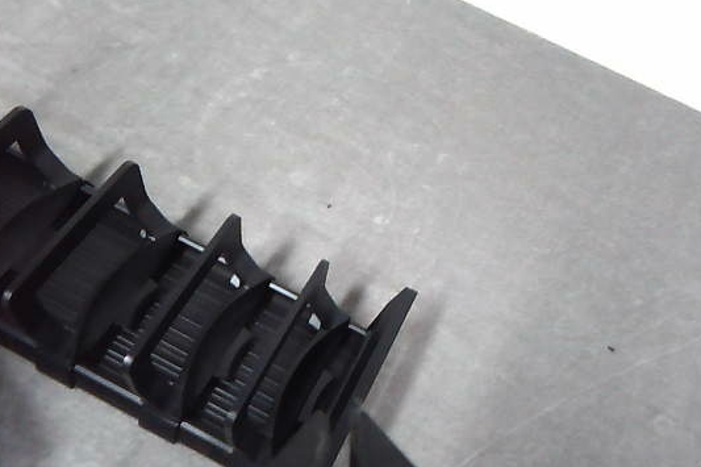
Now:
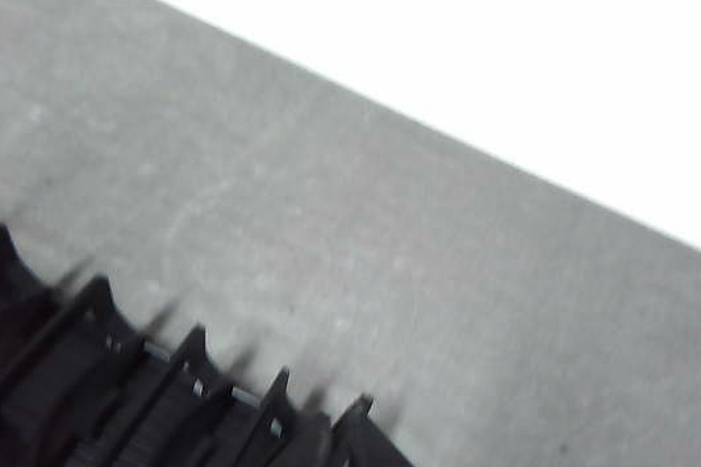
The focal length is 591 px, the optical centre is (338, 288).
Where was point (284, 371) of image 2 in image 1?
[323, 265]
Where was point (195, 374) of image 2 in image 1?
[231, 268]
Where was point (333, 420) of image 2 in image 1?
[372, 317]
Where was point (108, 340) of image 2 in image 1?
[142, 233]
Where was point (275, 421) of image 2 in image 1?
[314, 316]
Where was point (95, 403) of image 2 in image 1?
[132, 294]
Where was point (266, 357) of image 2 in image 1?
[303, 253]
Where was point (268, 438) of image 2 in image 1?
[307, 331]
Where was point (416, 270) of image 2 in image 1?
[460, 165]
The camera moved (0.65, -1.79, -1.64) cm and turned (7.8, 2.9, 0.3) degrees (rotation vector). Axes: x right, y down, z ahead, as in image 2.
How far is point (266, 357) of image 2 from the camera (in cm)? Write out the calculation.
In image 1: (303, 253)
Lens distortion: small
With the camera's turn undone = (303, 253) rotated by (-7.8, -2.9, -0.3) degrees = (273, 334)
Shift in y = 334 − 357 = -23 px
Pixels from centre = 334 − 288 = 46 px
Depth = (focal length × move down − pixels from centre × move ahead) ÷ shift = (591 × (-1.79) − 46 × (-1.64)) ÷ (-23) = (-1057.89 − (-75.44)) ÷ (-23) = -982.45 ÷ (-23) = 42.7 cm
